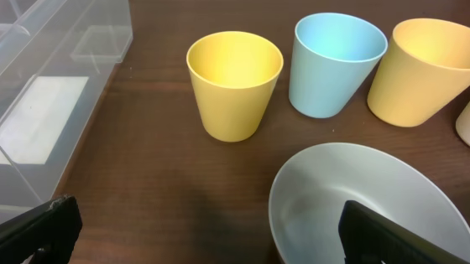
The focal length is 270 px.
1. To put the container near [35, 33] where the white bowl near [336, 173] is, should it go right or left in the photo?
right
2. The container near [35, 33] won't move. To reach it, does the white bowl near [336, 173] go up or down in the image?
up
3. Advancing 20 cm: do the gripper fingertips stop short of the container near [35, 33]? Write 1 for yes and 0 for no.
0
